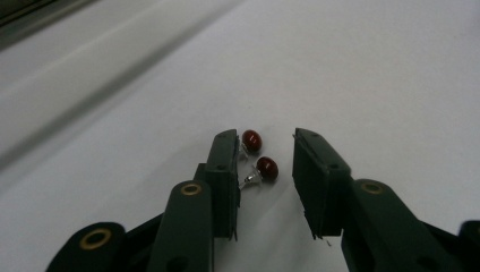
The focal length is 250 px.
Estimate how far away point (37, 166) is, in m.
0.112
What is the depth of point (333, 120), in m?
0.134
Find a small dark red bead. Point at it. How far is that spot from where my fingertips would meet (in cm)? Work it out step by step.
Where the fingertips would meet: pixel (261, 152), depth ≈ 11.4 cm
Small dark red bead: pixel (250, 137), depth ≈ 11.7 cm
Forward = object depth − fingertip depth = 11.7 − 11.4 = 0.3 cm
Right of the fingertips ≈ -0.5 cm
Down from the fingertips ≈ -0.7 cm
Total distance = √(forward² + right² + down²) = √(0.3² + (-0.5)² + (-0.7)²) = 0.9 cm
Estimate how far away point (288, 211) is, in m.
0.111
